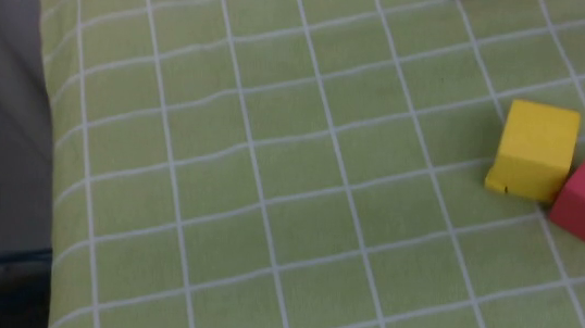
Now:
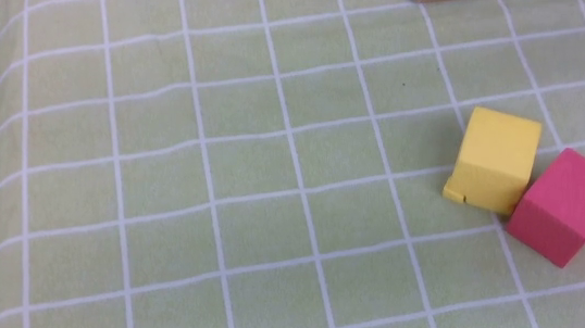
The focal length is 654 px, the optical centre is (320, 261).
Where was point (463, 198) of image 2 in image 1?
[505, 188]
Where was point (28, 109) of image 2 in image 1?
[87, 121]
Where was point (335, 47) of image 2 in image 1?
[374, 46]
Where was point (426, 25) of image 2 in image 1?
[463, 20]
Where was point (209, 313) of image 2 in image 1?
[263, 307]
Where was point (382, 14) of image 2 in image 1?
[418, 11]
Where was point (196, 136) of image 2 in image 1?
[244, 139]
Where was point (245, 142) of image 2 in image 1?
[290, 143]
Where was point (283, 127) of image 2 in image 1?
[326, 127]
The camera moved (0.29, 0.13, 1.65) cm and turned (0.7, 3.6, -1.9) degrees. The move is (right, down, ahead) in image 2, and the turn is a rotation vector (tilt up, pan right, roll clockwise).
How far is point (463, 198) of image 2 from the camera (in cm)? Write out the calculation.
Match in image 1: (505, 188)
Lens distortion: small
Corrected for the turn = (505, 188) rotated by (-0.7, -3.6, 1.9) degrees = (463, 203)
Disparity in y = 203 - 198 = 5 px, too small to triangulate
Depth ≈ 35.2 cm
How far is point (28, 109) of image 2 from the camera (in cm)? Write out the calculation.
Match in image 1: (87, 121)
Lens distortion: small
Corrected for the turn = (87, 121) rotated by (-0.7, -3.6, 1.9) degrees = (45, 117)
Disparity in x = 45 - 28 = 17 px
Pixels from centre = 45 - 320 = -275 px
Depth = (focal length * move right - pixels from centre * move ahead) / disparity = (654 * 0.29 - (-275) * 1.65) / 17 = (189.66 - (-453.75)) / 17 = 643.41 / 17 = 37.8 cm
